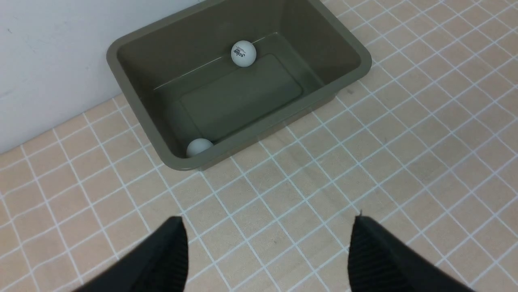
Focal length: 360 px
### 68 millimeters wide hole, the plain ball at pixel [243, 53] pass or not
yep

